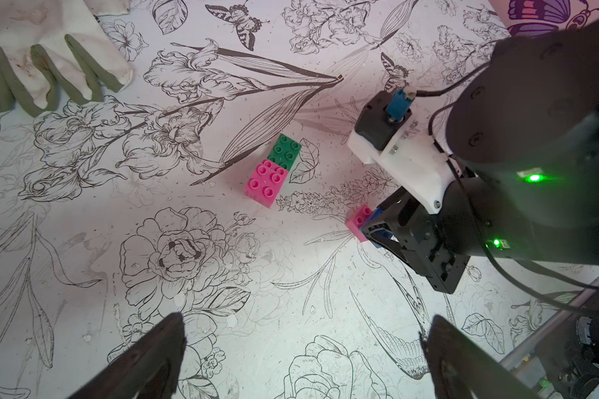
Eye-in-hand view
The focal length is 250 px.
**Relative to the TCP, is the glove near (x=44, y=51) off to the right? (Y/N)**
N.

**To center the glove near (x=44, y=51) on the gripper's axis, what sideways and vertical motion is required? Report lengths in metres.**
0.299m to the left; 0.094m up.

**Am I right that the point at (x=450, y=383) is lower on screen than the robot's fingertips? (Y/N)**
Y.

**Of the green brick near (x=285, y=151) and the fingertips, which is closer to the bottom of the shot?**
The fingertips.

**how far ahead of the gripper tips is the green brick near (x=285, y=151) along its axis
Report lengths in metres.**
0.231m.

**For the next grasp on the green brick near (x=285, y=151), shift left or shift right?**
Left.

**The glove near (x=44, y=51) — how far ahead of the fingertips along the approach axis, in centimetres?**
25.4cm.

